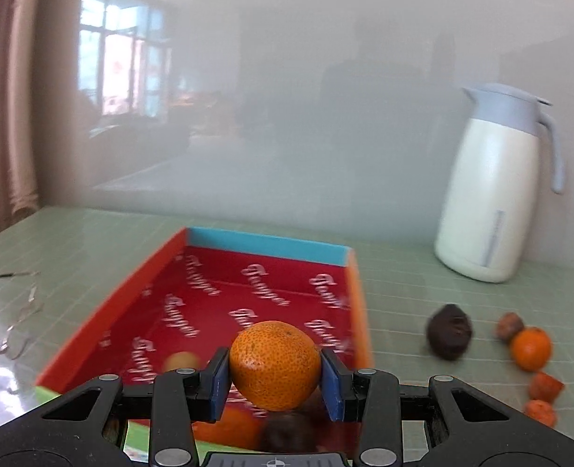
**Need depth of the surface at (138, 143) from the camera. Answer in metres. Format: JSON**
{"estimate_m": 0.549}

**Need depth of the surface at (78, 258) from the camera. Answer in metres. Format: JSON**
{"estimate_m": 0.371}

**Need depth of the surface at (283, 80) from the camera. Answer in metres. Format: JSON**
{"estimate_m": 0.496}

